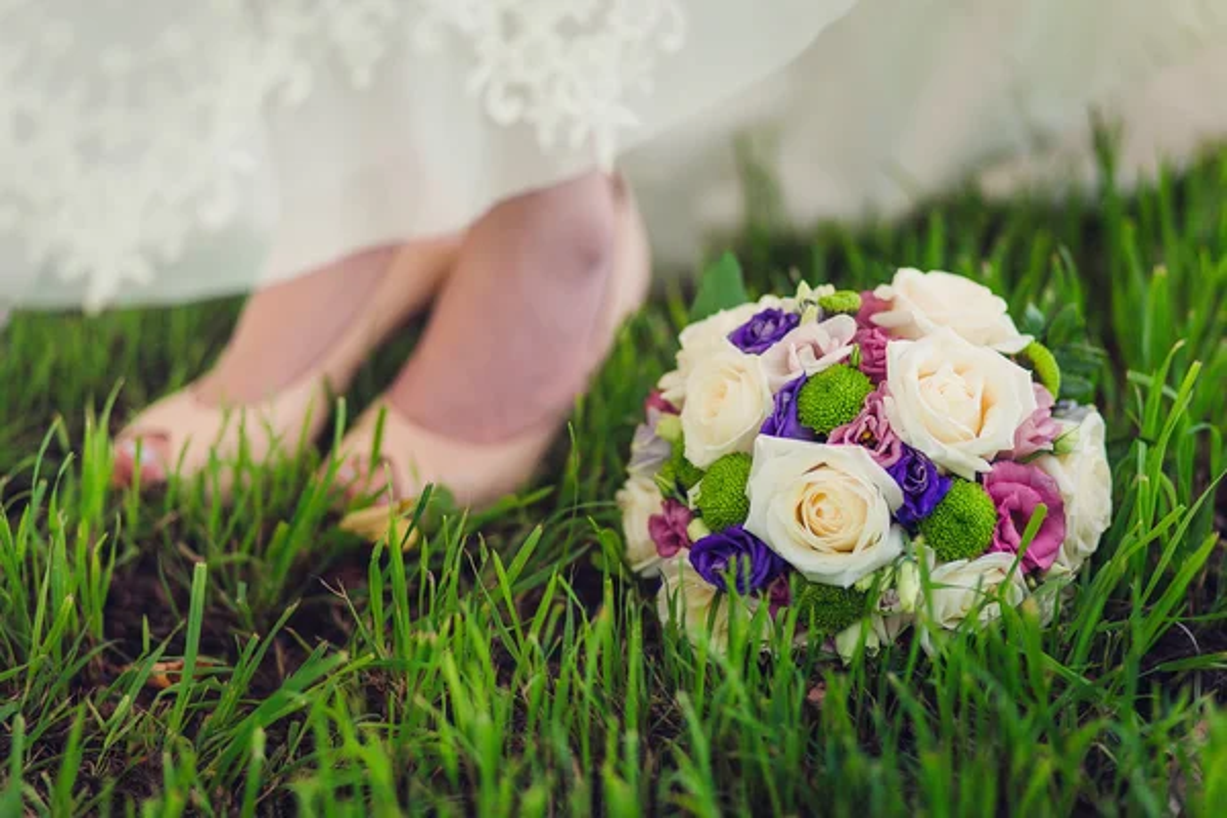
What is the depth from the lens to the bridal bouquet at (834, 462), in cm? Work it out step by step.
Opposite edges: (616, 493), (1112, 493)
Real span parallel to the image plane ≈ 32.4 cm
Apparent span = 1112 - 616 = 496 px
Focal length ≈ 1150 px
Distance from the camera = focal length * real span / apparent span = 1150 * 32.4 / 496 = 75.1 cm
